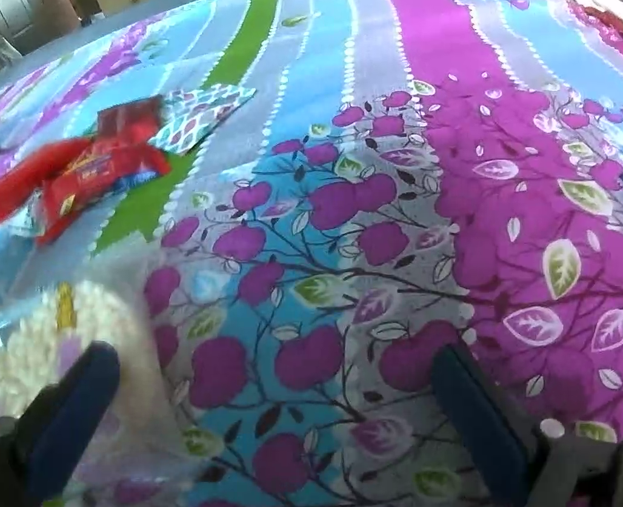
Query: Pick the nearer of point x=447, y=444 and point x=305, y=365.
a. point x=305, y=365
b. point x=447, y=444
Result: b.
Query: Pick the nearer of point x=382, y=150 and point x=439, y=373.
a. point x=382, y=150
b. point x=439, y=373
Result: b.
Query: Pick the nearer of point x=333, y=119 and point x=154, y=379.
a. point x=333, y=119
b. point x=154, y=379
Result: b.
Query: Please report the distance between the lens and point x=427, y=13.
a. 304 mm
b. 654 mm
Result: a.
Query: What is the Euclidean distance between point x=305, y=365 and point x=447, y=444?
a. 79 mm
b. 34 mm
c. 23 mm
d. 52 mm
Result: d.
